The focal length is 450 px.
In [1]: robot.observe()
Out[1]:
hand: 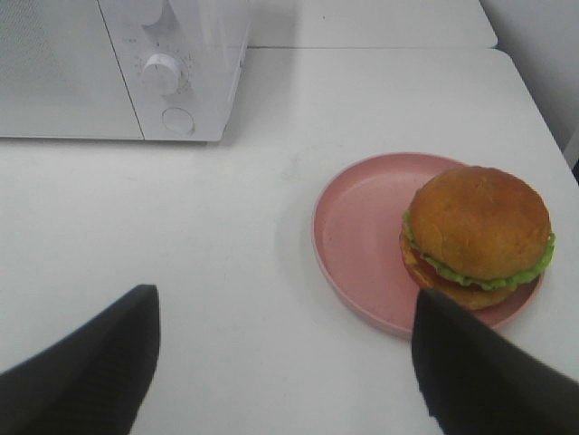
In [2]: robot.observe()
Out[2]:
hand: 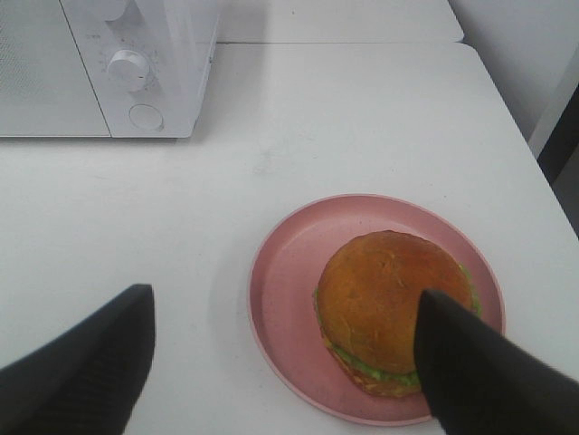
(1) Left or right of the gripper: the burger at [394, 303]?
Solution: The answer is right.
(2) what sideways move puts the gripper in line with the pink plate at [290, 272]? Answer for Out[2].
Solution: Just about 0.6 centimetres to the right.
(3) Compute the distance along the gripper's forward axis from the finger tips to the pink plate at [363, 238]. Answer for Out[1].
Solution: Roughly 29.3 centimetres ahead of the tips.
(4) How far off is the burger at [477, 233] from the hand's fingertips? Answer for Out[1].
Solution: It's 25.4 centimetres.
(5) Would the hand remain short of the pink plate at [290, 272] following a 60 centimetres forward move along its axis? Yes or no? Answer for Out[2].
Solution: no
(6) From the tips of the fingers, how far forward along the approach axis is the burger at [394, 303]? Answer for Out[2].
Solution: Something like 14.1 centimetres.
